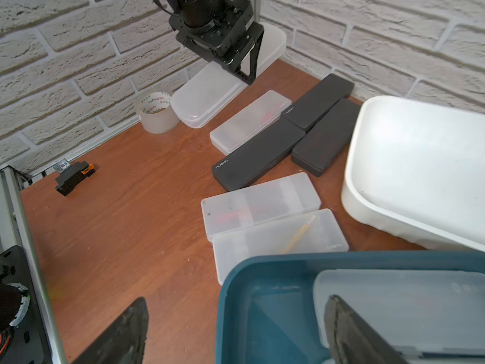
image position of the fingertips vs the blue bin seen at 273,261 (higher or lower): lower
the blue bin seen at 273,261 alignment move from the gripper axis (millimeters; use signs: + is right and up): (+42, -107)
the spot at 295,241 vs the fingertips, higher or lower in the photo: higher
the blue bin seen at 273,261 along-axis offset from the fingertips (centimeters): 13.6
